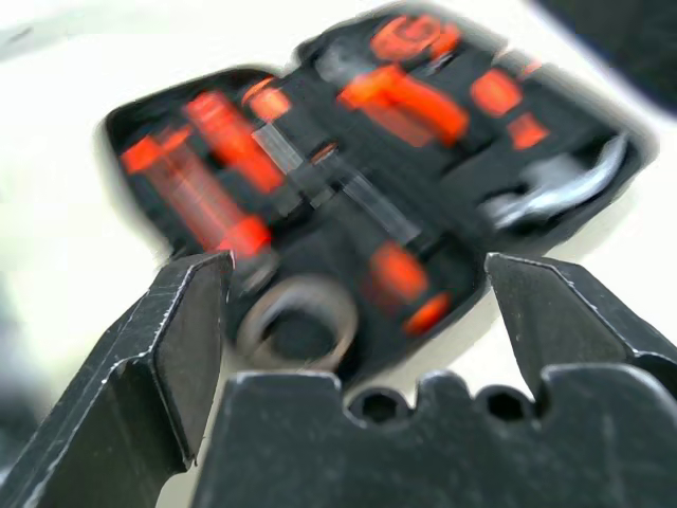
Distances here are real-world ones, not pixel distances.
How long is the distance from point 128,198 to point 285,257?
0.103 meters

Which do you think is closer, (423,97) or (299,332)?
(299,332)

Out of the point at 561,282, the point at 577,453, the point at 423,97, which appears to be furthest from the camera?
the point at 423,97

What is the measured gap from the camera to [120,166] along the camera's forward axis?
0.257 m

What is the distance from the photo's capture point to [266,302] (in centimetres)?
20.3

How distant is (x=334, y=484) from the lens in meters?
0.040

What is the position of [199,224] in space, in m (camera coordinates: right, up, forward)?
(-0.072, 0.016, 0.230)

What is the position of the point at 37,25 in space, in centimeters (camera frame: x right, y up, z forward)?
(-27.6, 21.4, 39.0)

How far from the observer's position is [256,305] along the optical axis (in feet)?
0.661

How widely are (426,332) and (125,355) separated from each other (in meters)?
0.152

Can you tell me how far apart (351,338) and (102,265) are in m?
0.148

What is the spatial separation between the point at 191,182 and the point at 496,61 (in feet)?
0.785

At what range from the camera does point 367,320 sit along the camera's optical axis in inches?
7.78

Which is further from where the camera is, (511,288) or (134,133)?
(134,133)

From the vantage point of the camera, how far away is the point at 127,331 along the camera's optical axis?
6.2 cm

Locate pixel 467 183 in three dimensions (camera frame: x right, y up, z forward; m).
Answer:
(0.080, 0.042, 0.247)

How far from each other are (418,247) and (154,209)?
0.488 ft

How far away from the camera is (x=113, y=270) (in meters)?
0.232

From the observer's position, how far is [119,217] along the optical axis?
0.831 ft

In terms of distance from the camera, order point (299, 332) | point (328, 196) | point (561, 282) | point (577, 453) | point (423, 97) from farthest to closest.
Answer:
point (423, 97) > point (328, 196) > point (299, 332) > point (561, 282) > point (577, 453)

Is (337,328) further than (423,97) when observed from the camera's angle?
No

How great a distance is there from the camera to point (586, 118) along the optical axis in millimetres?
274

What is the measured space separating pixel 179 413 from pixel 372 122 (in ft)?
0.804
